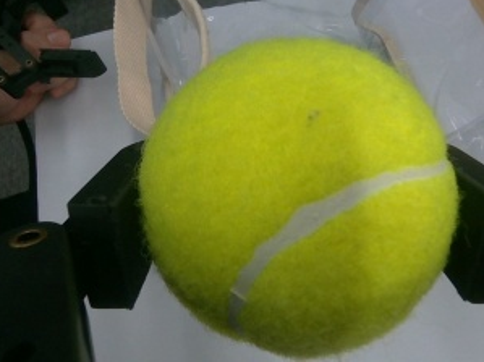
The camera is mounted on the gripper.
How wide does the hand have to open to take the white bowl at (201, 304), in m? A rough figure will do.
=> Not in this picture.
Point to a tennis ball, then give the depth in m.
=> (298, 193), 0.05 m
